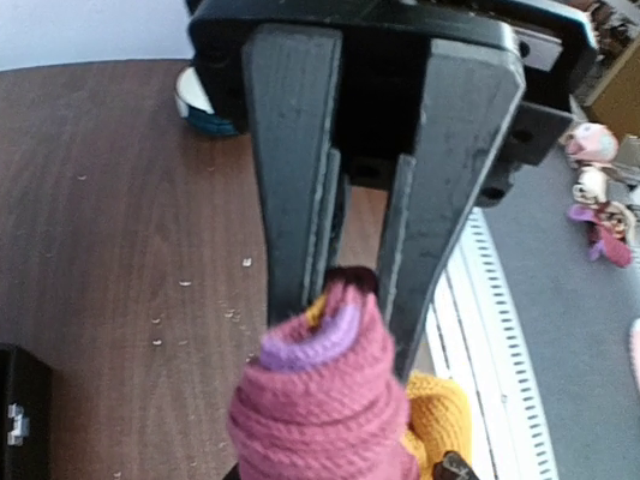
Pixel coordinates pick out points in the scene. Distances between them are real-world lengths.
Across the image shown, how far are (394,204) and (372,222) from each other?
414 millimetres

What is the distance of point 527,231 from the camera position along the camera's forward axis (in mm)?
530

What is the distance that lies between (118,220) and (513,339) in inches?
18.65

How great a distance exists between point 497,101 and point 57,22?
0.76 metres

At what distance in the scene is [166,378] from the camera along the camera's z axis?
0.34m

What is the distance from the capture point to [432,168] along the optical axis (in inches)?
2.73

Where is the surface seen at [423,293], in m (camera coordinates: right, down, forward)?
(0.019, 0.010, 0.071)

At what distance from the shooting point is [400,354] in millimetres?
72

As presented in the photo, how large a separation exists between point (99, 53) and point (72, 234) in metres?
0.41

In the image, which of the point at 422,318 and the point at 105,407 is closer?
the point at 422,318

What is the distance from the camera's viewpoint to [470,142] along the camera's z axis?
0.224 ft

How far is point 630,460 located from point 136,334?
2.020 feet

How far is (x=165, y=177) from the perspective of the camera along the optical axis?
1.496 ft

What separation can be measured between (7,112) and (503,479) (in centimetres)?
80.1

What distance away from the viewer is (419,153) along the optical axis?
0.07 meters

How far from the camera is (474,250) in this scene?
490 mm

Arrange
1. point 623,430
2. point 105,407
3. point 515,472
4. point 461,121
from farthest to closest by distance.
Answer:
point 623,430
point 515,472
point 105,407
point 461,121

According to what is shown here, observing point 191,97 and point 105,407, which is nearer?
point 105,407

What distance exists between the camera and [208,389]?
34.3 centimetres

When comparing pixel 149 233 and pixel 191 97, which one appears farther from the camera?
pixel 191 97

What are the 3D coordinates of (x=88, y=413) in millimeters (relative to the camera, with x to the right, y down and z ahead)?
(-214, 153, 305)

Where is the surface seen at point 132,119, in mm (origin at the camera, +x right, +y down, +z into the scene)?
(-255, -164, 495)

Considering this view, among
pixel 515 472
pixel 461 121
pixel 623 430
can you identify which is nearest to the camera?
pixel 461 121
